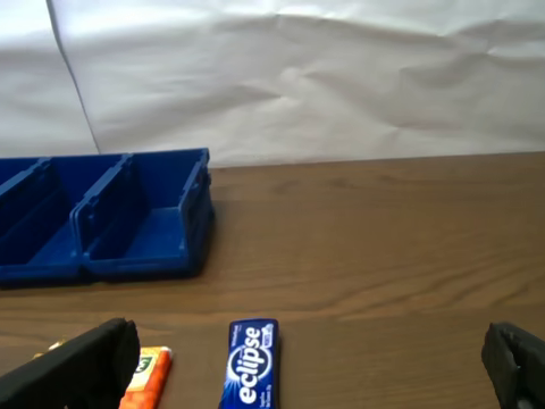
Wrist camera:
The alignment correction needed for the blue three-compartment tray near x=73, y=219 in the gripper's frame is 8.8 inches to the left and 3.7 inches down.
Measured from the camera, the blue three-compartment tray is 13.3 inches away.
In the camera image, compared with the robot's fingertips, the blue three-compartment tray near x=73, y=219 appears higher.
